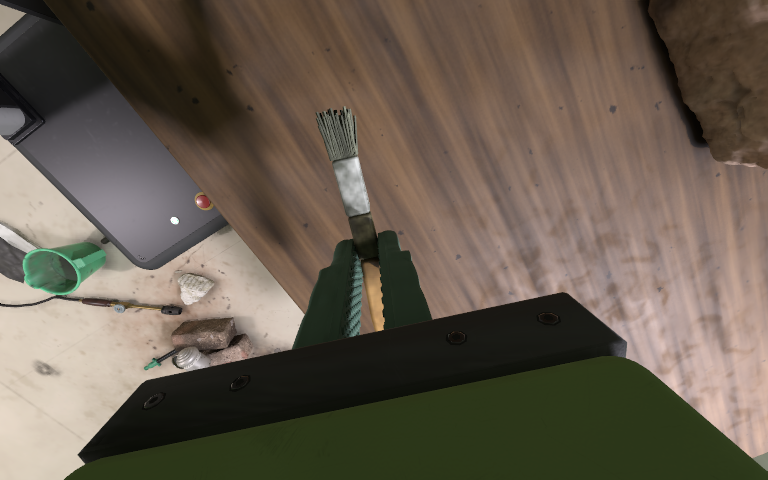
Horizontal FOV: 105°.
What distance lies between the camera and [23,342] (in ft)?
3.868

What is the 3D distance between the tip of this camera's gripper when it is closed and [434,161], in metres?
0.108

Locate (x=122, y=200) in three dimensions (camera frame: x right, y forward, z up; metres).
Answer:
(-0.655, 0.742, 0.099)

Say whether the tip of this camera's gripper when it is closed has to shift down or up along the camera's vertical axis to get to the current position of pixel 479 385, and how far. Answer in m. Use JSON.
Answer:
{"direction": "down", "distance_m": 0.018}

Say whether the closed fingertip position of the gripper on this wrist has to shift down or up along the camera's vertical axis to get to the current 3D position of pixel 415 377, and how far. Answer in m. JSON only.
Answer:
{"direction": "down", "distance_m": 0.019}

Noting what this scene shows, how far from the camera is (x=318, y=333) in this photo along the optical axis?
0.097 metres

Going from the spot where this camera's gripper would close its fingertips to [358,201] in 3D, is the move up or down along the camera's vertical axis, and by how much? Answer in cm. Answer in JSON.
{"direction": "up", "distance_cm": 2.9}

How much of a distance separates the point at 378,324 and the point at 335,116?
0.127 m

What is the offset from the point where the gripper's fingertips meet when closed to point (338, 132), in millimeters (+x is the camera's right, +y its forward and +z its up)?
(-14, -34, 63)

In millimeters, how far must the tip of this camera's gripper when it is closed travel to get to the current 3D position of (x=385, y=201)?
82

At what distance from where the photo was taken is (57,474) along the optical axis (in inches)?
56.77

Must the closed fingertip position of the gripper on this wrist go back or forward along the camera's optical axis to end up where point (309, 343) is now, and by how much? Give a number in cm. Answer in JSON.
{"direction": "back", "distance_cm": 9.2}

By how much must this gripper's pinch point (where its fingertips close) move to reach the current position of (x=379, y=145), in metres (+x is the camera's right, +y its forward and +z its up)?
(0.005, 0.054, 0.084)

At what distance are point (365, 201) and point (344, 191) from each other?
13 mm

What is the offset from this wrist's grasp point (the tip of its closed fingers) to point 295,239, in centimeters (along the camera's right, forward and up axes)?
(-7.0, 7.9, 0.8)

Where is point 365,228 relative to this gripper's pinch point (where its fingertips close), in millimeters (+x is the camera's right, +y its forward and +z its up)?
(-2, -15, 15)

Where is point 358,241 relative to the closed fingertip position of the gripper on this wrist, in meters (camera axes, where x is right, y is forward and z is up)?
(-0.006, -0.013, 0.007)

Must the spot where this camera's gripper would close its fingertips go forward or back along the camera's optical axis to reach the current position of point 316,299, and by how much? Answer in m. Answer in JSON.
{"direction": "back", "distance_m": 0.067}

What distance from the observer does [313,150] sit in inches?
9.40
